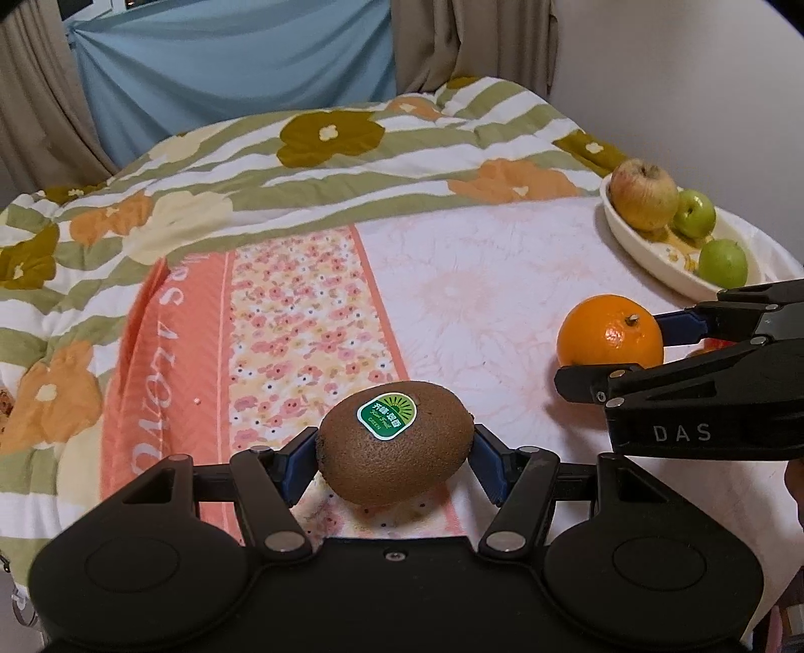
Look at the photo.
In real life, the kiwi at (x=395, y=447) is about 6.1 cm long.
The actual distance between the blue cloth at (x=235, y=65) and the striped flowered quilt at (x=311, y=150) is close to 68.3 cm.
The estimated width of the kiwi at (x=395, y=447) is 4.3 cm.
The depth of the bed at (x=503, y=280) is 26.5 cm.
